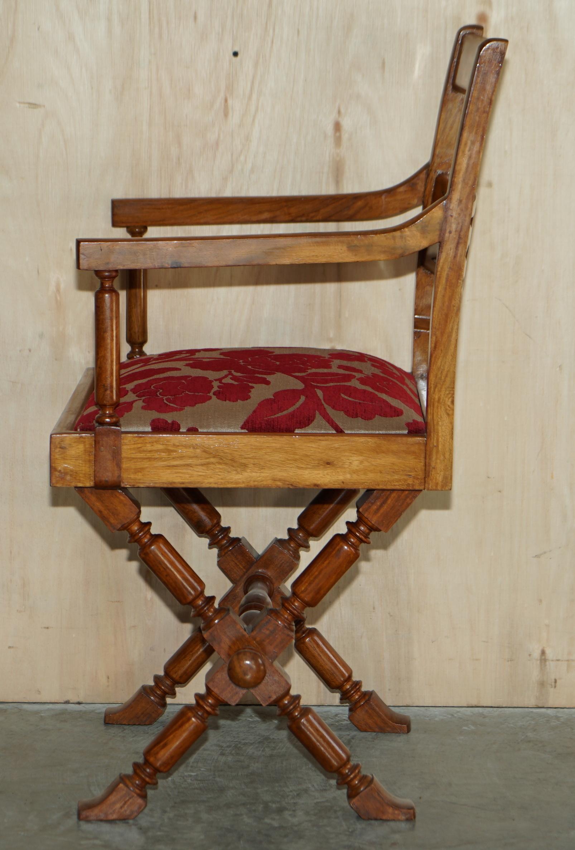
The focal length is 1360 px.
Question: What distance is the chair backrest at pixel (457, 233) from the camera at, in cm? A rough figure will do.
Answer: Depth: 161 cm.

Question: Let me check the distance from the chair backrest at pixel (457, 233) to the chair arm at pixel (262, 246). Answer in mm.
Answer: 232 mm

